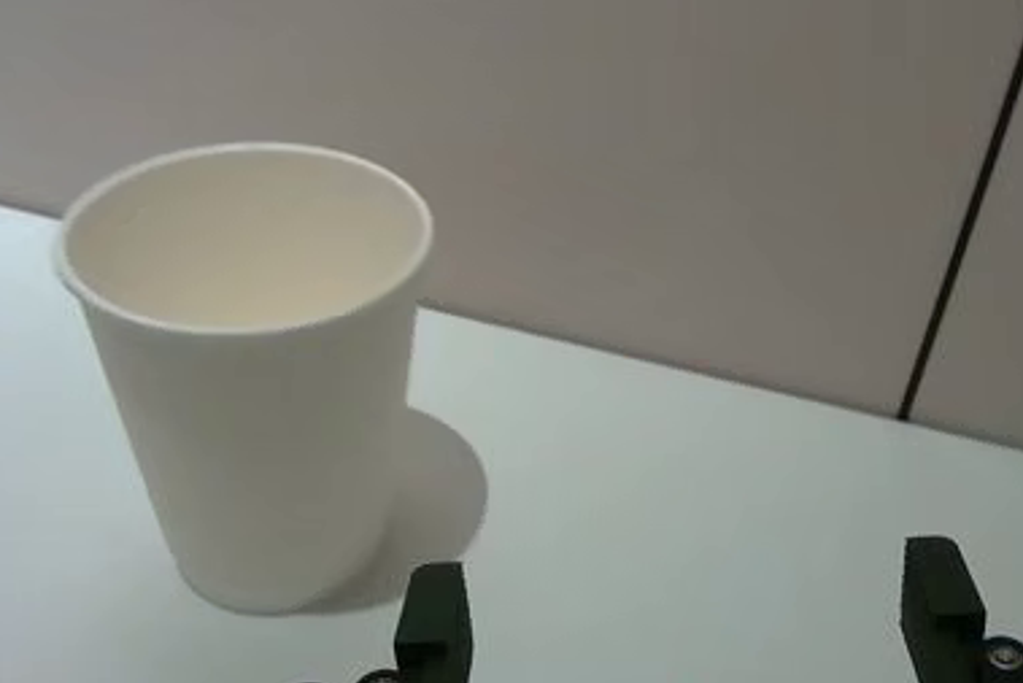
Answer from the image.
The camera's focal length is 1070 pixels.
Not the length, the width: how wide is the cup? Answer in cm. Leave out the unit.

7.9

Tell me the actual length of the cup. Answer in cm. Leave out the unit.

12.6

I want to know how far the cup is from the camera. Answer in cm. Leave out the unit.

31.0

